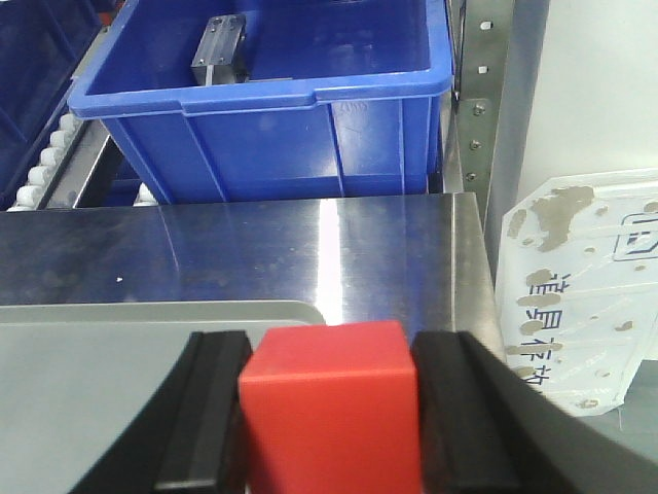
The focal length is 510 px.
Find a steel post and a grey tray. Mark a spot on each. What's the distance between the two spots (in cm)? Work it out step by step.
Steel post: pixel (477, 92), depth ≈ 61.8 cm
Grey tray: pixel (123, 359), depth ≈ 42.8 cm
Difference in the image plane ≈ 44.2 cm
Depth difference = 61.8 − 42.8 = 19.0 cm
Distance = √(difference in the image plane² + depth difference²) = √(44.2² + 19.0²) = 48.1 cm
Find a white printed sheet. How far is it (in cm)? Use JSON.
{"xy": [580, 287], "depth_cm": 91.3}
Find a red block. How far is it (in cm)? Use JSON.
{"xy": [330, 406], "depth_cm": 9.8}
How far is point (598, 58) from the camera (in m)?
0.672
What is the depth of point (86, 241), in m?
0.552
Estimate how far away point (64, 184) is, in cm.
64.3
